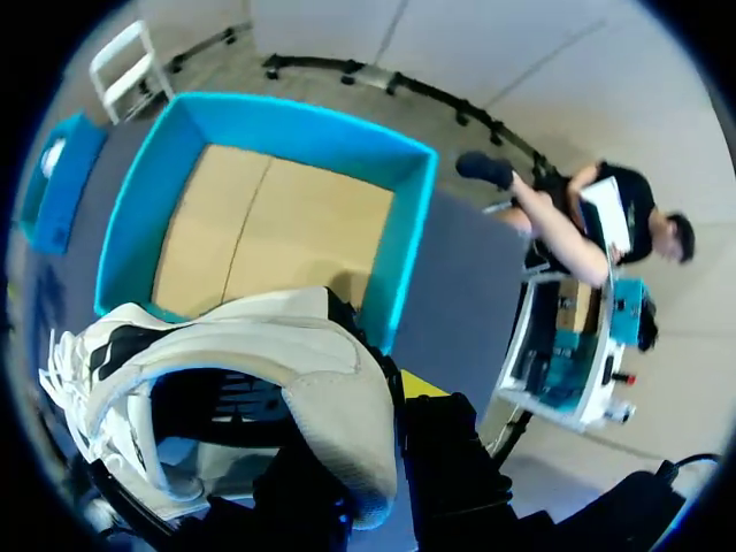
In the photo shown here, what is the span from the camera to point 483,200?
54.22 inches

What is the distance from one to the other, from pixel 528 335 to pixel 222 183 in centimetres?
153.1

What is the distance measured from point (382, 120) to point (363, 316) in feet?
4.37

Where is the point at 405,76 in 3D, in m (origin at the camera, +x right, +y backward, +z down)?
(0.141, -1.160, -1.359)

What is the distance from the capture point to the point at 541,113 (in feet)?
3.53

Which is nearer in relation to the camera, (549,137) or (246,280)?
(246,280)

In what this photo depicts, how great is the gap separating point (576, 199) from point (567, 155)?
1.14 metres

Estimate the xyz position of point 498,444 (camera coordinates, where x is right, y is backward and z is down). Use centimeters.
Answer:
(88.7, -141.4, 125.1)

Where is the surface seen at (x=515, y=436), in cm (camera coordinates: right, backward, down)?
(100.0, -136.4, 116.5)

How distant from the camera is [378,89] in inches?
47.38

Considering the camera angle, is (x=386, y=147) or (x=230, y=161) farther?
(x=230, y=161)

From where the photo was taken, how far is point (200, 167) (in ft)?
0.93

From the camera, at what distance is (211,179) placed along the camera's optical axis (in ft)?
0.95

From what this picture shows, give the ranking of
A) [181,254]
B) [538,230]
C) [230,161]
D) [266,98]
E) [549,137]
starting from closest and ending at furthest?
[266,98], [181,254], [230,161], [538,230], [549,137]

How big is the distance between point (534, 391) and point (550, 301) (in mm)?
514

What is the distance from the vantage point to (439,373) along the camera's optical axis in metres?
0.40

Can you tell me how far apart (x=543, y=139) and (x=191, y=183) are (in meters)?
2.08

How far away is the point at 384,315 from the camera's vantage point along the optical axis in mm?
255

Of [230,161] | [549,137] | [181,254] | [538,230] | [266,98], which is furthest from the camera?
[549,137]

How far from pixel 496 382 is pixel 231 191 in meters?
0.61

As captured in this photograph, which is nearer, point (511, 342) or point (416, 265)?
point (416, 265)

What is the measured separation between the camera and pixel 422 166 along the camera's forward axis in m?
0.27

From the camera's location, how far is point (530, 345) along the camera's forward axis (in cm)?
119.9
